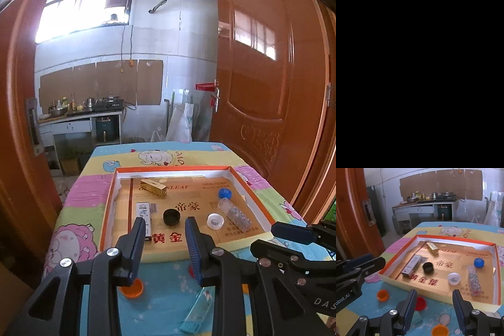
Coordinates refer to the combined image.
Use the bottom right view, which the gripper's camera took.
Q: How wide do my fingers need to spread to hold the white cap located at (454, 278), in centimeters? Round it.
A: 3 centimeters
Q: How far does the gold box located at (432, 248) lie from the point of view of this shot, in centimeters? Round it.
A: 33 centimeters
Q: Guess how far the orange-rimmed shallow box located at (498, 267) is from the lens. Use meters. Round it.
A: 0.23 meters
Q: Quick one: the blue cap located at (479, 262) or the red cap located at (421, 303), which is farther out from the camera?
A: the blue cap
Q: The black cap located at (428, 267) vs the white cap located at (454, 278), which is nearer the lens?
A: the white cap
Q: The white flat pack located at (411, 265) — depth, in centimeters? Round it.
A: 29 centimeters
